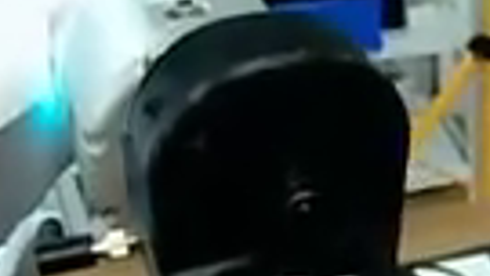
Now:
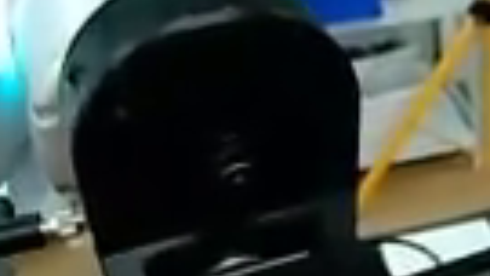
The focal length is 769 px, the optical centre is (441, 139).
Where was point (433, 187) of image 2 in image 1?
[432, 219]
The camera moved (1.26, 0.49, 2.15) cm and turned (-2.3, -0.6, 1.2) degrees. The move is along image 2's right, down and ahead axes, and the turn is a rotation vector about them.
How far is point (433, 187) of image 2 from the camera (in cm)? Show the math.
Match in image 1: (432, 219)
Lens distortion: small
Without the rotation = (432, 219) rotated by (2.3, 0.6, -1.2) degrees = (441, 188)
Shift in x = 441 − 433 = 8 px, too small to triangulate
Estimated depth ≈ 223.6 cm
